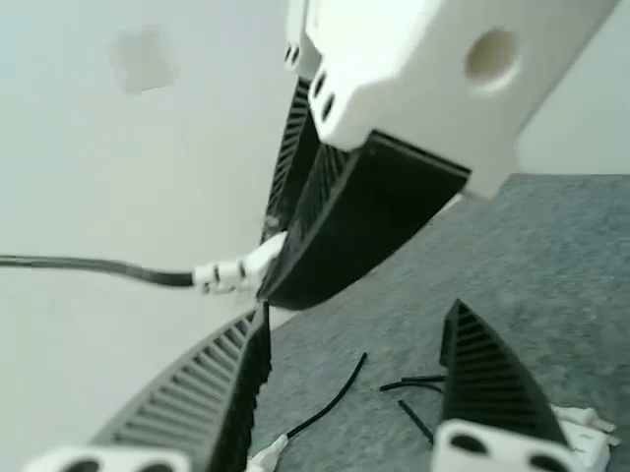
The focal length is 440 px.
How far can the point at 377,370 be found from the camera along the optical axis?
43.5 centimetres

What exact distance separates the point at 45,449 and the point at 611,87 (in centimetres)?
80.5

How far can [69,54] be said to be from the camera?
435 millimetres

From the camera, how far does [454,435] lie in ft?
0.253

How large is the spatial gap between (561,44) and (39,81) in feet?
1.570

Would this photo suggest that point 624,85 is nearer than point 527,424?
No

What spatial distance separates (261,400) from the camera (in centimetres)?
46.2

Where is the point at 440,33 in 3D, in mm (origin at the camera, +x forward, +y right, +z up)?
(63, 18, 28)

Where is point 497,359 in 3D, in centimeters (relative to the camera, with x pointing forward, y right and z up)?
(10.0, 4.1, -2.8)

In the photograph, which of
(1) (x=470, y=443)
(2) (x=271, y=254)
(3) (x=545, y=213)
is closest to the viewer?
(1) (x=470, y=443)

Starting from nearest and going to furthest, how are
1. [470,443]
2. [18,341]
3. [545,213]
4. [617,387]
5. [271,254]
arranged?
[470,443], [271,254], [617,387], [18,341], [545,213]

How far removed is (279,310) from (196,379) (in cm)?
49.2

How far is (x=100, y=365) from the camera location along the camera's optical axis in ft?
1.537

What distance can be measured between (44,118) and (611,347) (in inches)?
21.20

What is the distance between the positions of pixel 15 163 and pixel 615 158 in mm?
746

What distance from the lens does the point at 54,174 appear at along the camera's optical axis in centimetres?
43.4

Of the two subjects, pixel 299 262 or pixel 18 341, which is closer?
pixel 299 262

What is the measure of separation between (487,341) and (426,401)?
298 mm

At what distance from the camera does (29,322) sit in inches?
16.96

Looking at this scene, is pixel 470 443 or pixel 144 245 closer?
pixel 470 443

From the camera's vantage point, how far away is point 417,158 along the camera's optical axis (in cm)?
7.4

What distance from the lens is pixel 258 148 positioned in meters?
0.546

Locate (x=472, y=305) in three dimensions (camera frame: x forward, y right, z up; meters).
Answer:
(0.468, 0.167, -0.073)
